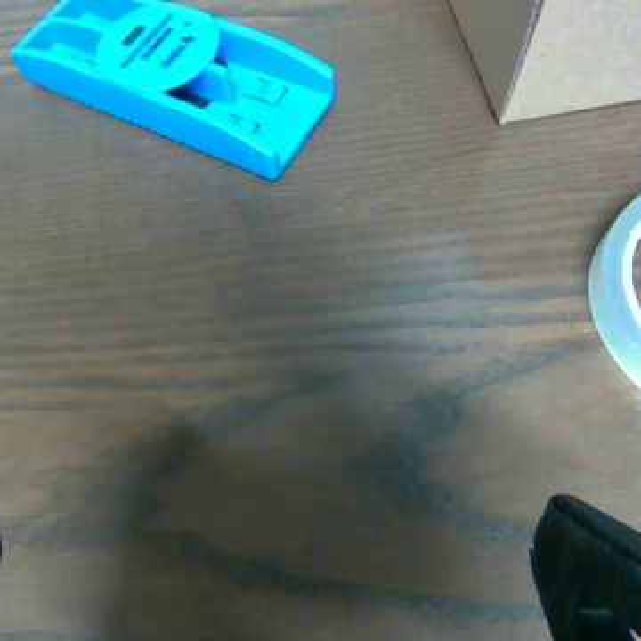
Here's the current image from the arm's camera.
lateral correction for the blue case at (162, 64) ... Left.
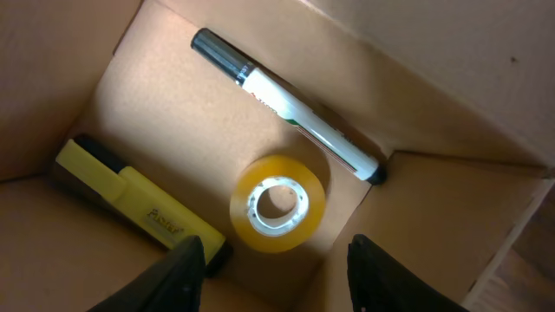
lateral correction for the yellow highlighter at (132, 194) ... Left.
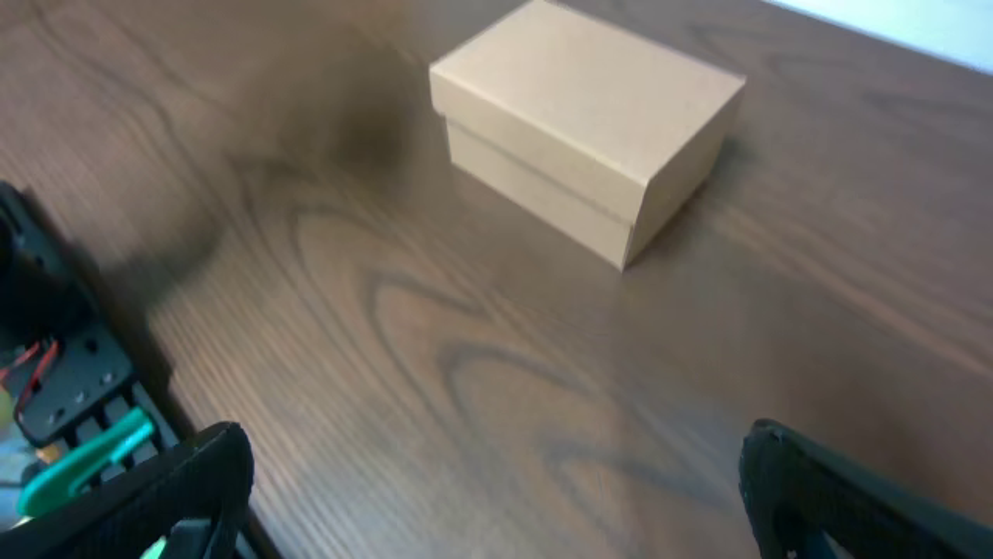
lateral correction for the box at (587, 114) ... Right.
